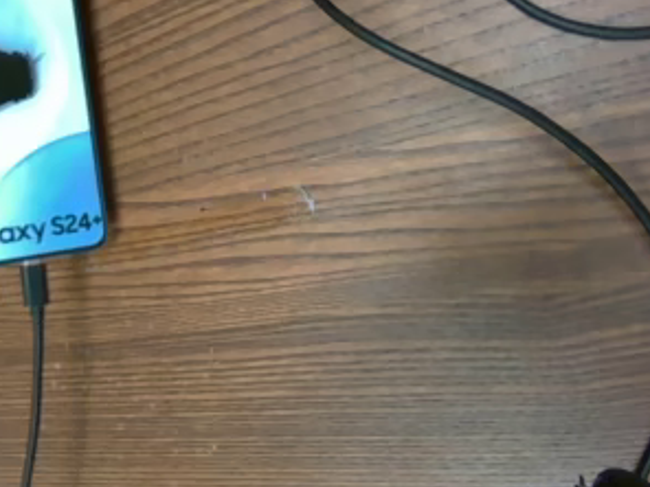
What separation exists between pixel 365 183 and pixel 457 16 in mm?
79

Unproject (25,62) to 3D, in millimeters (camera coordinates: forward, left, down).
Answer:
(309, 136, -82)

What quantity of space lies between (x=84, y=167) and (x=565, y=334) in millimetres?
230

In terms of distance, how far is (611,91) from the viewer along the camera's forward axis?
0.294 meters

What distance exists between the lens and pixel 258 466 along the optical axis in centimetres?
35.5

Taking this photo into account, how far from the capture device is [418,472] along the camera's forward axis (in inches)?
13.18

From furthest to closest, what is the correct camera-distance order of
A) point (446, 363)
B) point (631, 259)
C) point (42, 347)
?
point (42, 347) > point (446, 363) > point (631, 259)

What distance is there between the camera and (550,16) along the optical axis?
29.4 cm

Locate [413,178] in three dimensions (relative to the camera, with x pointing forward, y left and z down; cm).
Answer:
(31.8, -3.8, -2.8)

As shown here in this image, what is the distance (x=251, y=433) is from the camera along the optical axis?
35.4 centimetres

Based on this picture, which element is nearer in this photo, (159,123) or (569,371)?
(569,371)

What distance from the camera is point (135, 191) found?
35.3 centimetres

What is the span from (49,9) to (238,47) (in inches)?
3.62

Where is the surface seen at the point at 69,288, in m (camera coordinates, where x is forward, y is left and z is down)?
(0.370, 0.138, 0.024)

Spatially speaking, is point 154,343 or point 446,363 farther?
point 154,343

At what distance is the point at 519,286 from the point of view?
0.313 meters

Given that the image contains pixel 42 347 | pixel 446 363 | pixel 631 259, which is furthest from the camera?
pixel 42 347

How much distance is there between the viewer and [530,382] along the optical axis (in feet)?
1.040

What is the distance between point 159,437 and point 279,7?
22.5cm

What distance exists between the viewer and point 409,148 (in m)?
0.317

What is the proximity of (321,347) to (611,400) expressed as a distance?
12.4 centimetres

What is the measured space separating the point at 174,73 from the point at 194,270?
9.7 centimetres
